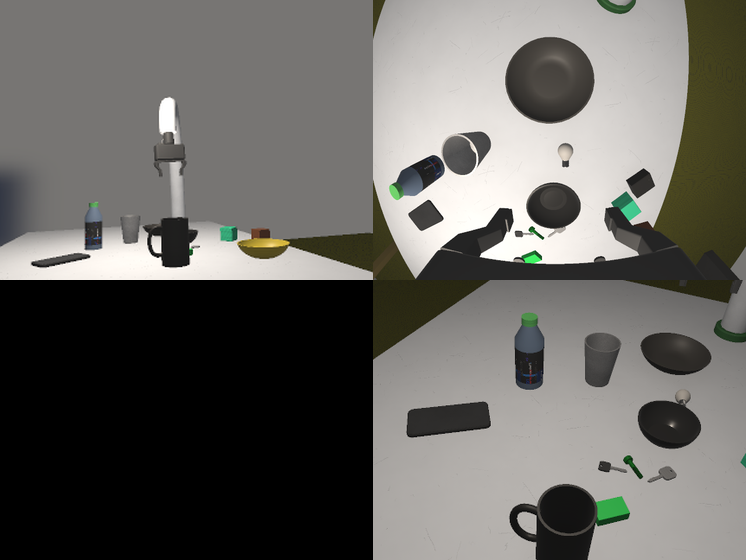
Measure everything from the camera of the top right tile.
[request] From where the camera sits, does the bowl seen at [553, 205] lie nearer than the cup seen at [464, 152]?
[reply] No.
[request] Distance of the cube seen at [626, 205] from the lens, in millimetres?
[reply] 337 millimetres.
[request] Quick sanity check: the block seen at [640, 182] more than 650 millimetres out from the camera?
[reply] No.
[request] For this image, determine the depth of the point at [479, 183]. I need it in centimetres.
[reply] 36 centimetres.
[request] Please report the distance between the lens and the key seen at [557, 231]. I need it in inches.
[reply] 15 inches.
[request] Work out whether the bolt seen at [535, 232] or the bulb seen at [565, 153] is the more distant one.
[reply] The bolt.
